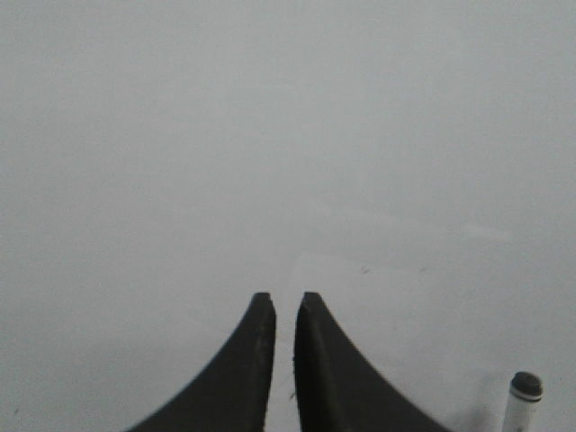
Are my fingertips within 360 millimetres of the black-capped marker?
Yes.
